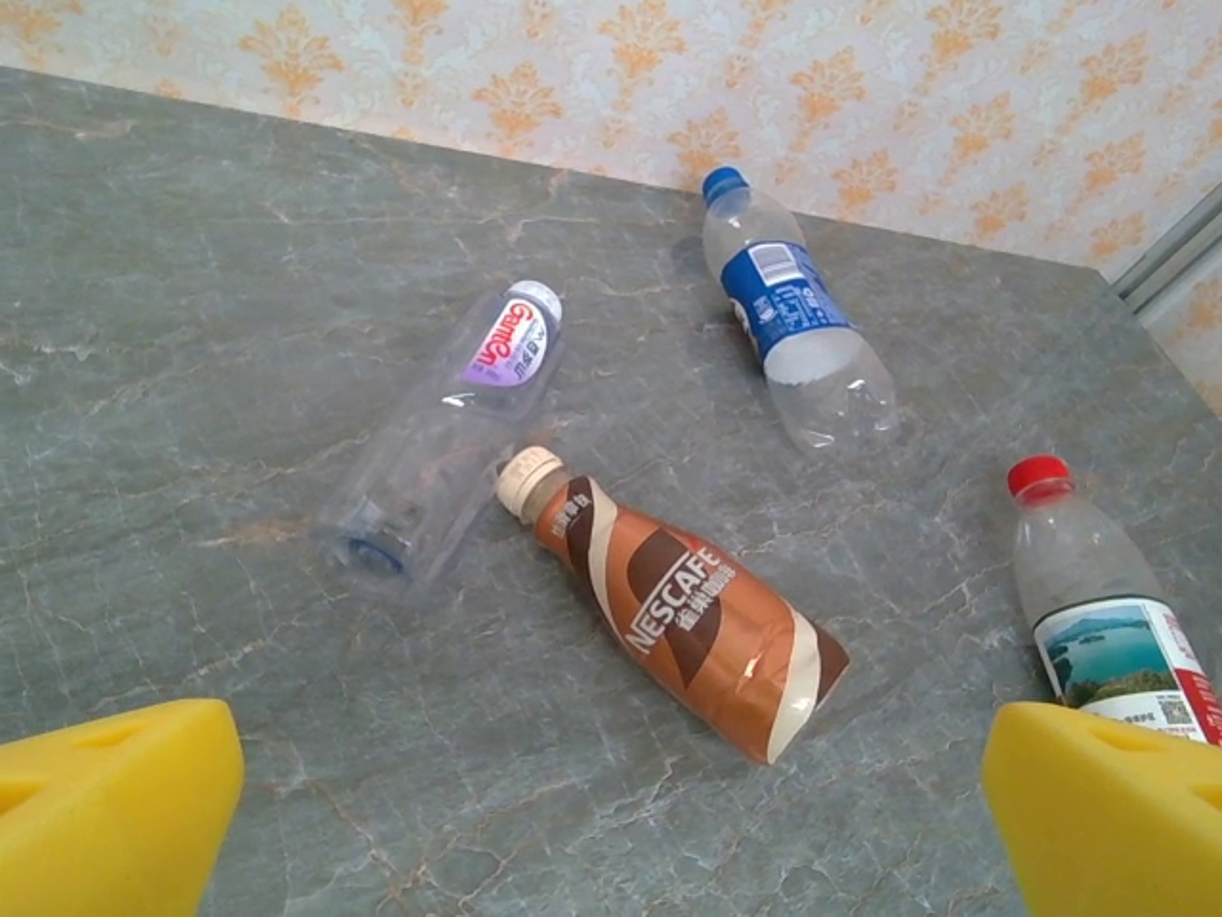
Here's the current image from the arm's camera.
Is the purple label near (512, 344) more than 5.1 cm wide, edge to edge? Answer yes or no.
No.
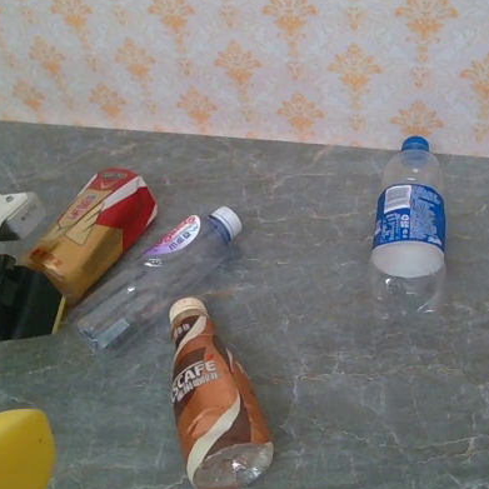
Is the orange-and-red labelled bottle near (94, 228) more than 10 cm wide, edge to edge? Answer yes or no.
No.
